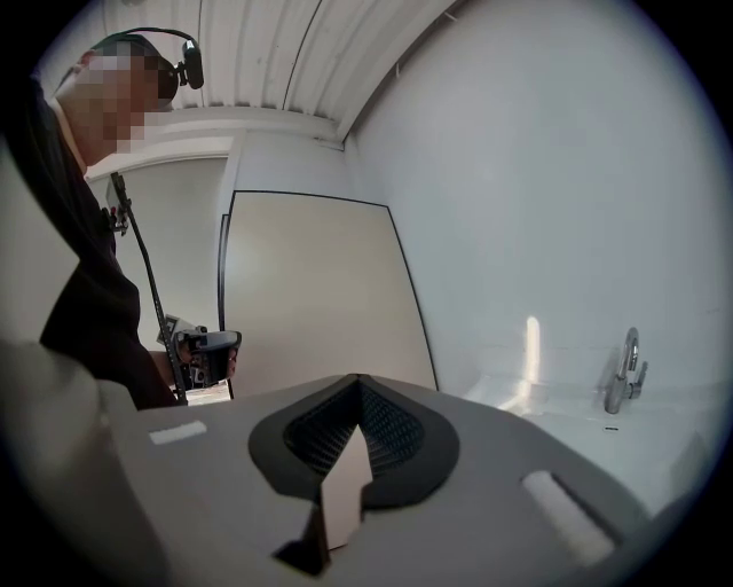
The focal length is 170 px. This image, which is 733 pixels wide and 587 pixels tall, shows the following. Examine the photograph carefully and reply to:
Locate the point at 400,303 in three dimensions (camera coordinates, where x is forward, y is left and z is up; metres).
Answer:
(0.875, -0.196, -0.057)

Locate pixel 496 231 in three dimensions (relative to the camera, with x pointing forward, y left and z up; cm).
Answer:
(53.9, -51.1, 23.3)

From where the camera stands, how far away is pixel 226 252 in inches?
23.02

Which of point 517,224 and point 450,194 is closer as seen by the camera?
point 517,224

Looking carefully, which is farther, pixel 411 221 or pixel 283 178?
pixel 283 178

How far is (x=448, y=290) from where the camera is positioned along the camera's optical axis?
2.497 feet

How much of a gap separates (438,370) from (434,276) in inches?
19.68

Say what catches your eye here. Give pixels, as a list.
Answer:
- faucet [621, 373]

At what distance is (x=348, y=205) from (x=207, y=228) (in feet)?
3.601

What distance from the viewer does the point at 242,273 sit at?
1.952ft

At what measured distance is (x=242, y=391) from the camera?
18.87 inches

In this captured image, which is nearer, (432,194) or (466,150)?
(466,150)

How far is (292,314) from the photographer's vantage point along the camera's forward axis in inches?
25.15

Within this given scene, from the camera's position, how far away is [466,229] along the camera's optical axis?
2.129 ft

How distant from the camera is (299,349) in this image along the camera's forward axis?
0.612m

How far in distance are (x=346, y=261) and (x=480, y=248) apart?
591 mm

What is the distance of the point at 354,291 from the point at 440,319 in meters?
0.450

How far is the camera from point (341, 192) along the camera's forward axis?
1.356m
